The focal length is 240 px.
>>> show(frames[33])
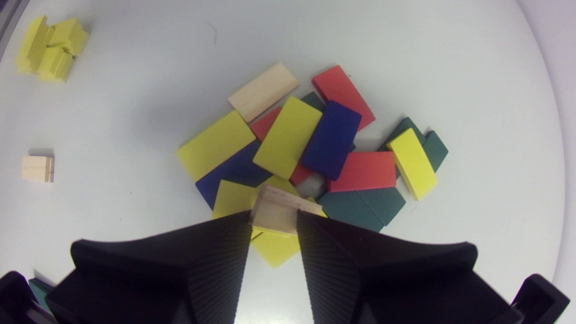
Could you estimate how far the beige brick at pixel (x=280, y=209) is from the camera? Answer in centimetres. 12.8 cm
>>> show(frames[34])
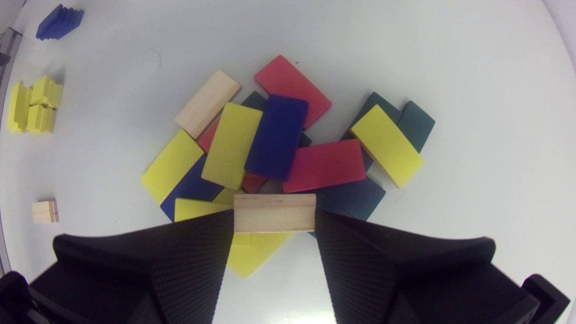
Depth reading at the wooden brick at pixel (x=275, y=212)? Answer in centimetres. 13.9 cm
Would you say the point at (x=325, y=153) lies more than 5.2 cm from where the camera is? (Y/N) Y
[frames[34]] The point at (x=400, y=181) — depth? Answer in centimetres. 11.6 cm
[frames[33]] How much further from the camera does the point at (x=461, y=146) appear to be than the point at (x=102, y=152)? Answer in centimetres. 3.4 cm
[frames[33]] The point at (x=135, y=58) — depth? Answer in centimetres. 13.1 cm
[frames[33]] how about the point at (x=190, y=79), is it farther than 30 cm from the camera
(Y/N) N
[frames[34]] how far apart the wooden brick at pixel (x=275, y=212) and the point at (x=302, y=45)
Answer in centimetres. 10.2 cm
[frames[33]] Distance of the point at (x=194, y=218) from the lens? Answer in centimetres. 12.7 cm
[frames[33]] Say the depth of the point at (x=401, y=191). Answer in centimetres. 14.4 cm
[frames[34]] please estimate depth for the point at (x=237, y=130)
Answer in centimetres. 12.0 cm
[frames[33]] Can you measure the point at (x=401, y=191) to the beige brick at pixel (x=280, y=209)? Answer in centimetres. 8.0 cm
